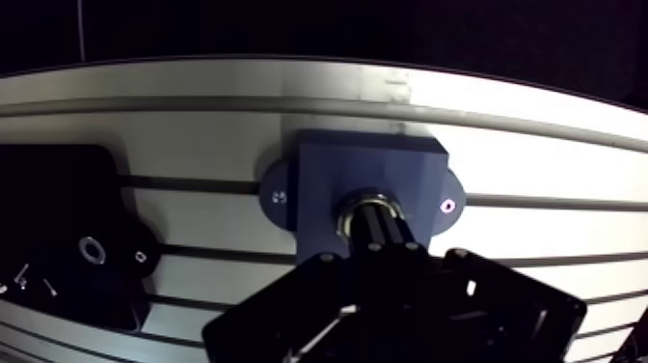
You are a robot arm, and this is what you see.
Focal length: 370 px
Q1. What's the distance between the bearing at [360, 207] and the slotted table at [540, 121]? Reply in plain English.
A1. I'd say 12.8 centimeters.

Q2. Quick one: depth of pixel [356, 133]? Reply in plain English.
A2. I'd estimate 19.1 centimeters.

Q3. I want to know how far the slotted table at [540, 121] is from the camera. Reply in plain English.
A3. 19.2 centimeters or so.

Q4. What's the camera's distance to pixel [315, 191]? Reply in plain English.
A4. Its depth is about 18.5 centimeters.

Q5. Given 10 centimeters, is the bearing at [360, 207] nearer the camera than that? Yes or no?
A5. no

